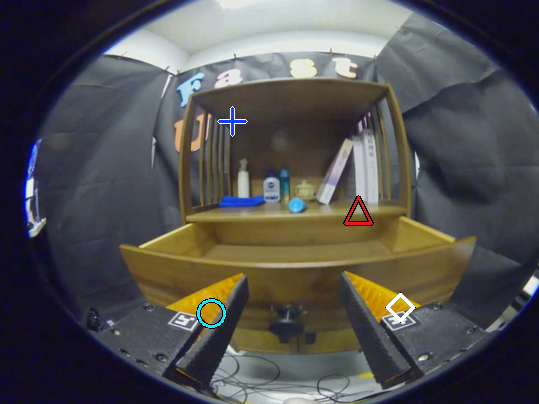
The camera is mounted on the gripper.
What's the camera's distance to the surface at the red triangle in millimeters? around 375 mm
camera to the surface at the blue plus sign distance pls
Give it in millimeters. around 653 mm
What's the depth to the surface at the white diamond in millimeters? around 65 mm
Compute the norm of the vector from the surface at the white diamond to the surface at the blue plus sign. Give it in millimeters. around 769 mm
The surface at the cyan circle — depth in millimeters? around 83 mm
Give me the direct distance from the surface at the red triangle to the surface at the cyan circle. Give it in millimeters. around 381 mm
